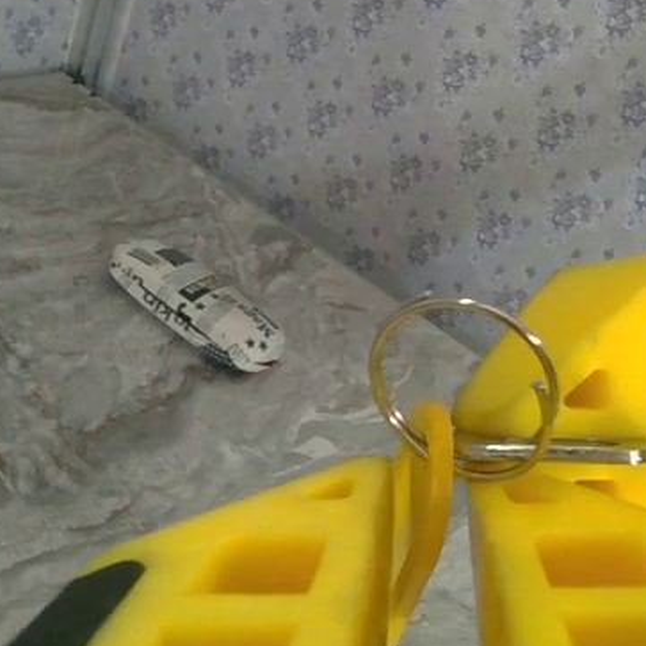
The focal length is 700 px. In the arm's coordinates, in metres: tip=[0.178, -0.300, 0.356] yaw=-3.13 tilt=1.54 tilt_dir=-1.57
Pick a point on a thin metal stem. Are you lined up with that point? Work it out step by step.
Thin metal stem: pixel (566, 452)
Spot straight below the gripper: (433, 493)
Offset right in the picture ≈ 0.010 m
Offset up in the picture ≈ -0.003 m
Picture right, in the arm's axes = (cos(yaw), sin(yaw)) = (cos(-3.13), sin(-3.13)) = (-1.000, -0.012)
Picture up, in the arm's axes = (-sin(yaw), cos(yaw)) = (0.012, -1.000)
Move = offset right × picture right + offset up × picture up = 0.010 × (-1.000, -0.012) + (-0.003) × (0.012, -1.000) = (-0.010, 0.003) m
Target = tip + move = (0.178, -0.300) + (-0.010, 0.003) = (0.168, -0.297) m
Length of the move = √((-0.010)² + 0.003²) = 0.010 m
Lined up (within 0.02 m)? 0.010 < 0.02, so yes
